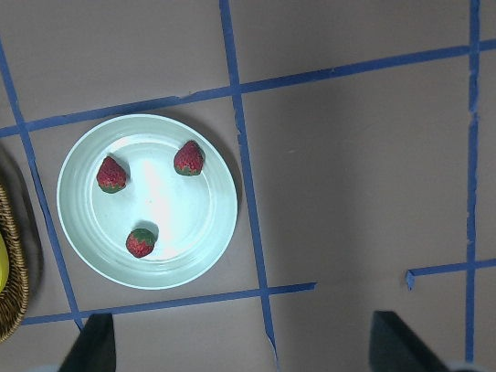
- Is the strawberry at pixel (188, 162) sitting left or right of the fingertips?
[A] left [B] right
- [A] left
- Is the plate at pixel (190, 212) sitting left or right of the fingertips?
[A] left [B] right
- [A] left
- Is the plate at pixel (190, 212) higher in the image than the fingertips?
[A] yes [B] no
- [A] yes
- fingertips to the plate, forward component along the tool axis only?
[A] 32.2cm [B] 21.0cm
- [A] 32.2cm
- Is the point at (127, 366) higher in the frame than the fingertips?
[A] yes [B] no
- [B] no
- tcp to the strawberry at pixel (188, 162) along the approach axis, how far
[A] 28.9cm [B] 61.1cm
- [A] 28.9cm
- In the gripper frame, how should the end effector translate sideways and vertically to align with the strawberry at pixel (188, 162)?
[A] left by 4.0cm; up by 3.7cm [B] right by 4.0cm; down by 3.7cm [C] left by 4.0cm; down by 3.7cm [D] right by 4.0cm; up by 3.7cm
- [A] left by 4.0cm; up by 3.7cm
